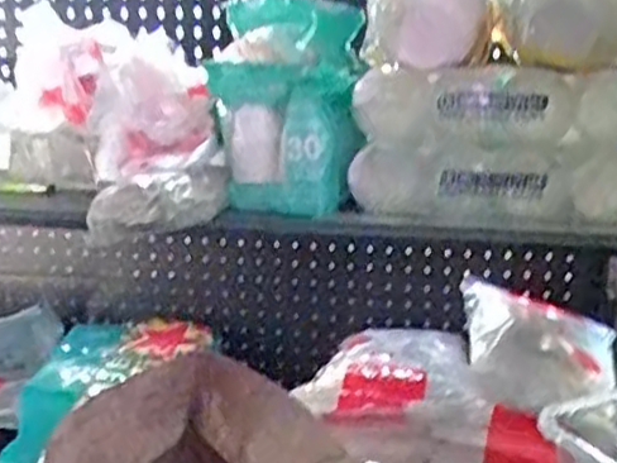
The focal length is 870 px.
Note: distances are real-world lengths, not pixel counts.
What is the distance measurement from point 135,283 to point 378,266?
0.340 m

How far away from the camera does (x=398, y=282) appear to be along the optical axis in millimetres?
1144

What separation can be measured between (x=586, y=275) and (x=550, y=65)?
1.239 feet

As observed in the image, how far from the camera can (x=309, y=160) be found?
0.856 metres

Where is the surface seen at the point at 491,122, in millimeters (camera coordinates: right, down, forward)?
(175, -104, 824)

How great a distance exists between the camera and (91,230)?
83.9cm

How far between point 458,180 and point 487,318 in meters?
0.227

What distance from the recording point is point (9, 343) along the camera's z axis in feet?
4.013

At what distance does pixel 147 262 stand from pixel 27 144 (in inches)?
10.20

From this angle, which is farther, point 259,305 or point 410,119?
point 259,305

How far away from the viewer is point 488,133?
2.719 ft

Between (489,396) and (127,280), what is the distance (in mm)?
542

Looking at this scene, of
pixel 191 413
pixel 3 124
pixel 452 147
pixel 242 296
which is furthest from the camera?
pixel 242 296

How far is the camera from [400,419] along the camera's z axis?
0.916m

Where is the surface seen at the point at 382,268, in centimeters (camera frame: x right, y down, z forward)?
(9.8, 4.9, 114.3)

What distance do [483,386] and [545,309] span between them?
180mm

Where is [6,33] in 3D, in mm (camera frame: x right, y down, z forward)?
(-397, -261, 1142)

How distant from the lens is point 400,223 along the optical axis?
2.869 feet

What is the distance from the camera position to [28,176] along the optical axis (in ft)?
3.399

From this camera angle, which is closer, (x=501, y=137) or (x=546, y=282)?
(x=501, y=137)

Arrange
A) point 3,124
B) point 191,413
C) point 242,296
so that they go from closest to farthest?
1. point 191,413
2. point 3,124
3. point 242,296

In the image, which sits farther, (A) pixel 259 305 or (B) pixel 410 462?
(A) pixel 259 305

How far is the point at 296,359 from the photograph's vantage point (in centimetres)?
121.4
